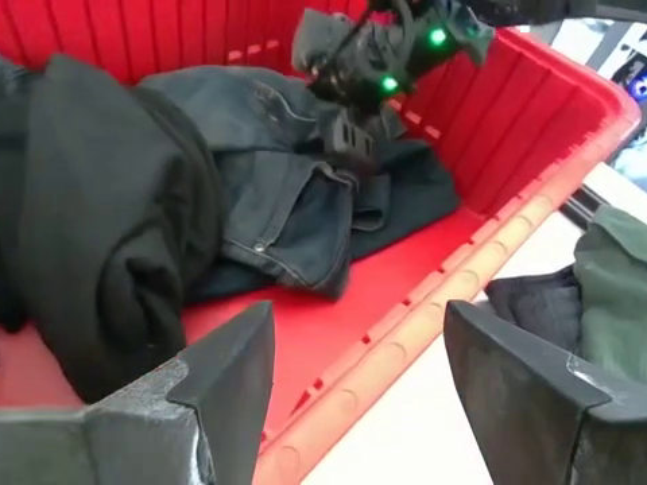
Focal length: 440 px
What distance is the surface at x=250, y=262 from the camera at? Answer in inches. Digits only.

16.1

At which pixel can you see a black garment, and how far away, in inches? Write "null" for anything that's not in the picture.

x=86, y=231, 10.7 inches

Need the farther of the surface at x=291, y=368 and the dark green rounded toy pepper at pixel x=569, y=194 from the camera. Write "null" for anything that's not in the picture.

null

